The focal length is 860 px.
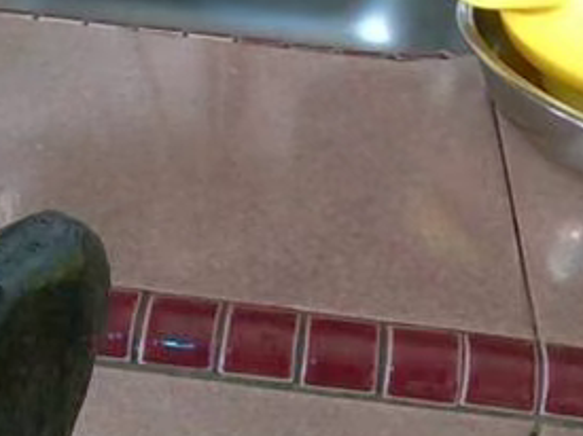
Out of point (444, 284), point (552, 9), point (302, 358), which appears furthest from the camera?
point (552, 9)

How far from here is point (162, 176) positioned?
0.257 metres

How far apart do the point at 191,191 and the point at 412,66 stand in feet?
0.393

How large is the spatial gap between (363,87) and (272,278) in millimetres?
112

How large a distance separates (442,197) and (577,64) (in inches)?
2.74

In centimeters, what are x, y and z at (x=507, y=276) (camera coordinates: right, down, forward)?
(6.0, 1.6, 23.4)

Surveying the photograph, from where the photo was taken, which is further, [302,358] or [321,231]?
[321,231]

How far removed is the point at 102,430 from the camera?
0.728 feet

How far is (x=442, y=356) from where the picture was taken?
0.206m

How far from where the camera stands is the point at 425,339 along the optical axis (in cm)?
20.9

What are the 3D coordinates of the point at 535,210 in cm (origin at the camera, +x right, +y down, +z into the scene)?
(7.5, -0.2, 25.8)

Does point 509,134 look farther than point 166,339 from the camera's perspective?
Yes

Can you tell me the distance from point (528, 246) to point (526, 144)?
0.055m

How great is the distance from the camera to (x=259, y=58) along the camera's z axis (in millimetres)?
324

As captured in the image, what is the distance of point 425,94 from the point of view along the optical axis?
0.311 metres

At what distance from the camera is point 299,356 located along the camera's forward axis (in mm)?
207

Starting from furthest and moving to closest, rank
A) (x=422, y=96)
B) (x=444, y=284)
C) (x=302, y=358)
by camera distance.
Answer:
(x=422, y=96) → (x=444, y=284) → (x=302, y=358)

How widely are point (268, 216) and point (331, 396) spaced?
61 mm

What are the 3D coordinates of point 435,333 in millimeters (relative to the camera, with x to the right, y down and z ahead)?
(36, 28, 211)

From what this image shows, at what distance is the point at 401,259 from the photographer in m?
0.236

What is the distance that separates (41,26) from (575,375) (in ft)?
0.773

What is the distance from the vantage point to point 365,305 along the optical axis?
0.220 m

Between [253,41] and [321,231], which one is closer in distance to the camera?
[321,231]
